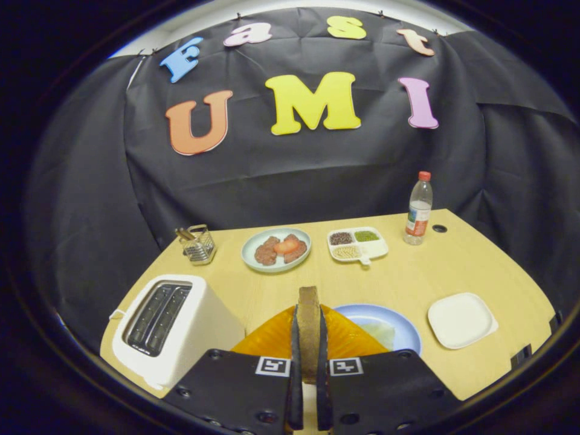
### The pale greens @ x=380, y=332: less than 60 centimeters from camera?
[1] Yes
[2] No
1

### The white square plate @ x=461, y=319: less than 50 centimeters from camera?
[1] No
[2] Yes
2

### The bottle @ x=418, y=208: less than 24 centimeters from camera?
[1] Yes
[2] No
2

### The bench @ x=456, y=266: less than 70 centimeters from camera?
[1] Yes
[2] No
1

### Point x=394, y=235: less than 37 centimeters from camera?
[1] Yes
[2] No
2

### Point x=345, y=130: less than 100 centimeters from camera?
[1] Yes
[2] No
1

